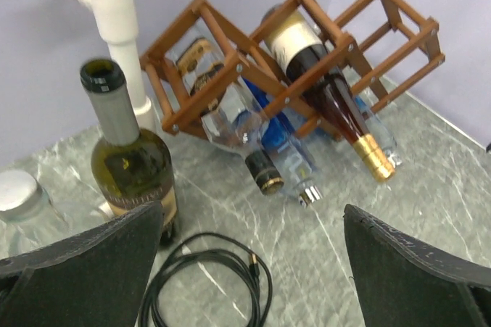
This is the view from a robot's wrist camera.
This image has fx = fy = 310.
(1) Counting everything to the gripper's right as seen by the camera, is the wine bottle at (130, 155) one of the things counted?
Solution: no
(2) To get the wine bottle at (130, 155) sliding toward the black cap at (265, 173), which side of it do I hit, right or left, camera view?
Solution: left
